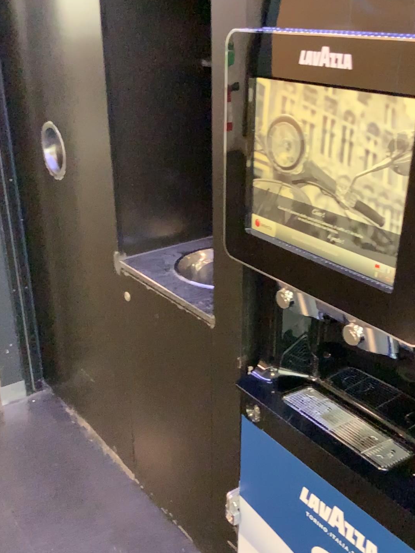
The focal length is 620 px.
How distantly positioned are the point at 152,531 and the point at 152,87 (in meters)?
1.38

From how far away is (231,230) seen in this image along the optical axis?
51.0 inches

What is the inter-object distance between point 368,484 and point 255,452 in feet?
1.34

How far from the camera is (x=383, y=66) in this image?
831 mm

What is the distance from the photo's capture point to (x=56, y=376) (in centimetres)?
269

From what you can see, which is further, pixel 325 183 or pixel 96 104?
pixel 96 104

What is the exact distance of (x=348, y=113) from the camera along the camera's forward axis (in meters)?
0.94

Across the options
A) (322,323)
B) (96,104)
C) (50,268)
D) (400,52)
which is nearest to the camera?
(400,52)

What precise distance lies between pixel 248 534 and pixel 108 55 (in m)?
1.32

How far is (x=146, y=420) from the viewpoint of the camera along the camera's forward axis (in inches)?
79.8

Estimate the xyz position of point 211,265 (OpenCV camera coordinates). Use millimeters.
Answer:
(9, -29, 1632)

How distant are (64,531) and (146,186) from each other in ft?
3.71

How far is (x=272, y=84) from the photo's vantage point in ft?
3.52

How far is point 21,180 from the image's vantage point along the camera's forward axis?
240cm

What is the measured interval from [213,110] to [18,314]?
4.80ft

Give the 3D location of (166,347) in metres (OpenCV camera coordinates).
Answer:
(-0.12, 0.20, 1.79)

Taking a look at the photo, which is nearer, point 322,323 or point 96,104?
point 322,323

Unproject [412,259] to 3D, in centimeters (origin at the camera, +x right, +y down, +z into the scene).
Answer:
(29, -2, 87)

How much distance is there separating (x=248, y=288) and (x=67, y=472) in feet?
3.93

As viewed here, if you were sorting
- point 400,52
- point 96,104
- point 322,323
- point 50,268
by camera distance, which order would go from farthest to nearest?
point 50,268 > point 96,104 > point 322,323 > point 400,52

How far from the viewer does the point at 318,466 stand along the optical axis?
1.26 meters

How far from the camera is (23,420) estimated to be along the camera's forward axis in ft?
8.35

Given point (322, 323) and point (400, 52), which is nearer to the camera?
point (400, 52)
